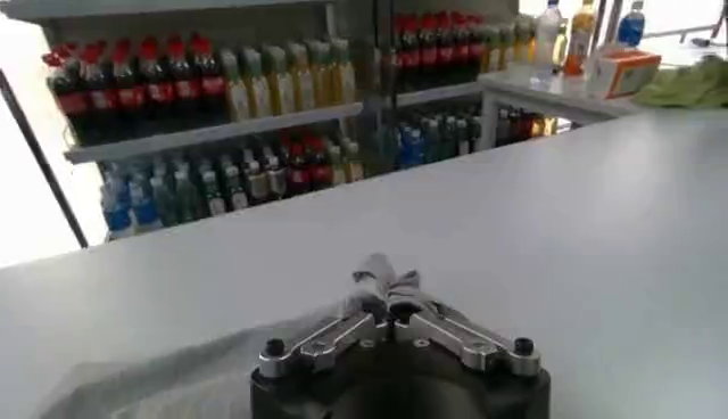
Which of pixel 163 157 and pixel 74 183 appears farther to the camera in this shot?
pixel 74 183

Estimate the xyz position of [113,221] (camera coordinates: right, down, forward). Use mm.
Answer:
(-772, 22, 1140)

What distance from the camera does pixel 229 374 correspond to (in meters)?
0.274

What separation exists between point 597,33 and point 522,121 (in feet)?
1.354

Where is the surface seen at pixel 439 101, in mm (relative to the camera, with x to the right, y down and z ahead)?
(328, -495, 1655)

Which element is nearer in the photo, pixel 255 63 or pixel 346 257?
pixel 346 257

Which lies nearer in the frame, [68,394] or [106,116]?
[68,394]

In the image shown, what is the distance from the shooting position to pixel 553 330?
301 mm

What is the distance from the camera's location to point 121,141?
3.460 ft

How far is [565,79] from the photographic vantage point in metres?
1.149

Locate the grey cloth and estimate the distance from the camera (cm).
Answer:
(171, 367), 27.6 cm

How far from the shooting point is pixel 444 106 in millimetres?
1658

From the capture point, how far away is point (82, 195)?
1546mm

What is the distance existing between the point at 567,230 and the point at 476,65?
47.69 inches

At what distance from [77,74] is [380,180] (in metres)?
0.963

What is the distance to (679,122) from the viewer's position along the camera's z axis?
737 mm

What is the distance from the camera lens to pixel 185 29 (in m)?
1.307

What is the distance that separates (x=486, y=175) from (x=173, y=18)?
126.4 cm
